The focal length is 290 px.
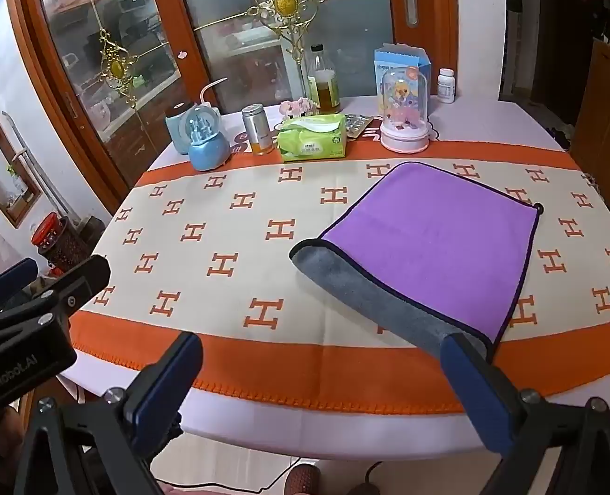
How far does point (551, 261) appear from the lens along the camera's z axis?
319mm

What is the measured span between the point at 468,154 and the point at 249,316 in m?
0.526

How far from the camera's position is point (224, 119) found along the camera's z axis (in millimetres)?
849

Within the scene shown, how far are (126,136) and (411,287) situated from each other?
1.311 m

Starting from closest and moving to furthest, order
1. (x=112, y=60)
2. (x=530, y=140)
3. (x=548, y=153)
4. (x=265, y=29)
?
(x=548, y=153) → (x=530, y=140) → (x=265, y=29) → (x=112, y=60)

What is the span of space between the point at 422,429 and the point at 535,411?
0.238 m

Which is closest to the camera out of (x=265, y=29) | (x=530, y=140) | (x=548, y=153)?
(x=548, y=153)

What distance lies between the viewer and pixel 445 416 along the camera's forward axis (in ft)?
0.795

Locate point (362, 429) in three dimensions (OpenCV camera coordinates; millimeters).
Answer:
(59, 194, 257)

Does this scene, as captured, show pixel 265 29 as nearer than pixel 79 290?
No

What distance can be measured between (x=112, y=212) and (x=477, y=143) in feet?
5.464

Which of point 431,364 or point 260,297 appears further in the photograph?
point 260,297

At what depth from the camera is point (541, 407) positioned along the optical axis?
57 mm

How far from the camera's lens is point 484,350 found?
0.256 meters

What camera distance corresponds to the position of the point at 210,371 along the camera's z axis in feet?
1.085

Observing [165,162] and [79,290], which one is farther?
[165,162]

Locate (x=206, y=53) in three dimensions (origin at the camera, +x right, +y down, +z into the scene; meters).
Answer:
(-0.335, -0.635, 0.746)

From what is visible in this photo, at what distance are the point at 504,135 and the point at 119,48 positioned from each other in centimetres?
129.7

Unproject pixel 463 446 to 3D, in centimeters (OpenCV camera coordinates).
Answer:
(16.5, 21.3, 21.6)

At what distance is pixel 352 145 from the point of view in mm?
590

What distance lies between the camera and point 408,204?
0.441 m

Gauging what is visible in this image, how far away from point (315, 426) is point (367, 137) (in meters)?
0.572

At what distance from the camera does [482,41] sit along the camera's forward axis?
559mm
